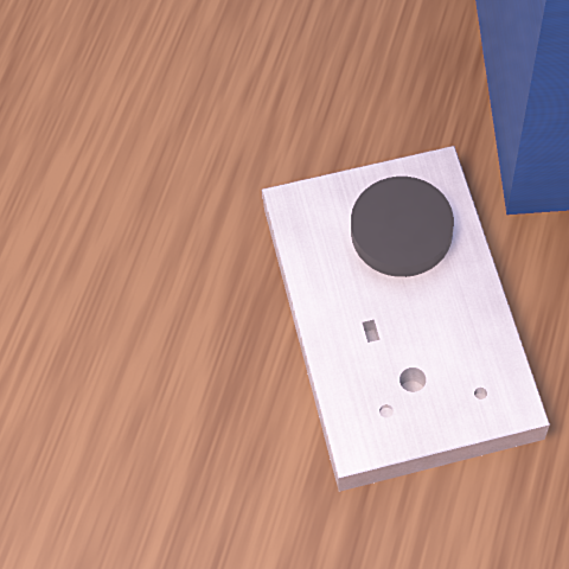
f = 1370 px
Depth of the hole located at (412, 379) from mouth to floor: 1.6 centimeters
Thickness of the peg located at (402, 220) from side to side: 4.7 centimeters
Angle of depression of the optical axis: 64°
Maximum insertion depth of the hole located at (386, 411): 0.4 centimeters
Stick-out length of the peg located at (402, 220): 1.0 centimeters
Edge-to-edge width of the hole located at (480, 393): 0.6 centimeters
